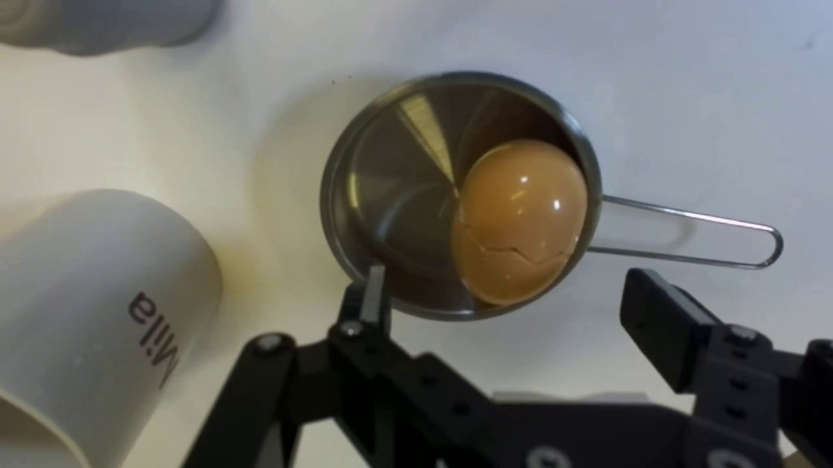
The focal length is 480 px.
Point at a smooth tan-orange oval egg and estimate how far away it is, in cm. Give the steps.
Pixel: (522, 208)
Edge pixels: (498, 304), (538, 141)
Apparent size = √((538 − 498)² + (304 − 141)²) = 168 px
Actual size ≈ 5.7 cm
Distance from the camera = focal length × actual size / apparent size = 480 × 5.7 / 168 = 16.3 cm
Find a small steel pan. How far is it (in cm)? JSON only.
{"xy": [412, 143], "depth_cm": 17.4}
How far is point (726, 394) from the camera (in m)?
0.090
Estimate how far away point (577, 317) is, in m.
0.217
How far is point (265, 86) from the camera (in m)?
0.174
